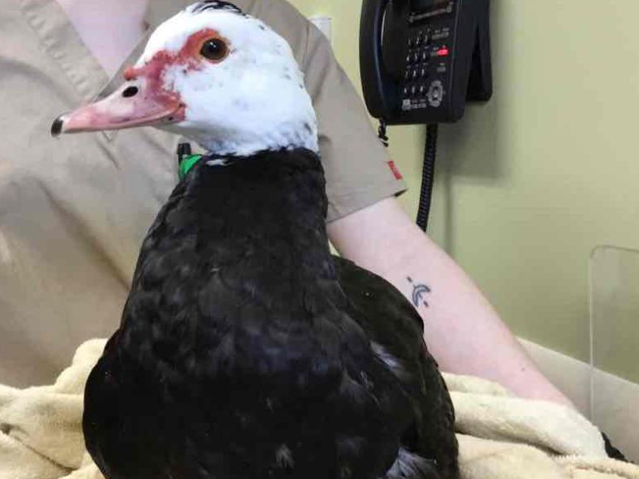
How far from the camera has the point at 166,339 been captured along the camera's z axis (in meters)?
0.40

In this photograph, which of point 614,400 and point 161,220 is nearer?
point 161,220

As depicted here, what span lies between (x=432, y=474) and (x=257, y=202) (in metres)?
0.19

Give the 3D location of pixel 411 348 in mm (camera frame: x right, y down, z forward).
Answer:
(57, 67, 519)

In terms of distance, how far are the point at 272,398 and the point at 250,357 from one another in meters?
0.02

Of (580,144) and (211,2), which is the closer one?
(211,2)

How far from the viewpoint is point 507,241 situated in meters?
0.87

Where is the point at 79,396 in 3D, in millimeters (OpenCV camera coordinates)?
(-166, 109, 566)

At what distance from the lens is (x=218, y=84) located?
1.44ft

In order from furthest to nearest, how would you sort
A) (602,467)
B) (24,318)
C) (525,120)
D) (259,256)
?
(525,120)
(24,318)
(602,467)
(259,256)

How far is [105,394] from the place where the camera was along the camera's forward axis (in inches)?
16.8

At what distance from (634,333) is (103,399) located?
0.49 metres

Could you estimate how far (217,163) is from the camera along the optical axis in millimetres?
445

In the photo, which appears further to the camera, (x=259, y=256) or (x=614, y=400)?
(x=614, y=400)

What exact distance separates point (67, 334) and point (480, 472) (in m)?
0.33

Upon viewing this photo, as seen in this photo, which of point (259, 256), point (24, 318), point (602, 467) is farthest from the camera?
point (24, 318)

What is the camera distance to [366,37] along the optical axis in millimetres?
929

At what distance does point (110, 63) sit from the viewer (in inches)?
26.8

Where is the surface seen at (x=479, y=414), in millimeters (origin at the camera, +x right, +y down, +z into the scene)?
(112, 124, 595)

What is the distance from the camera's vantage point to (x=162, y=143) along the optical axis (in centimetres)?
67

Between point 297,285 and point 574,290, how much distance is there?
447 millimetres

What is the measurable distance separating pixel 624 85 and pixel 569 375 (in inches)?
10.7

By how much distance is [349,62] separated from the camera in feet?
3.77
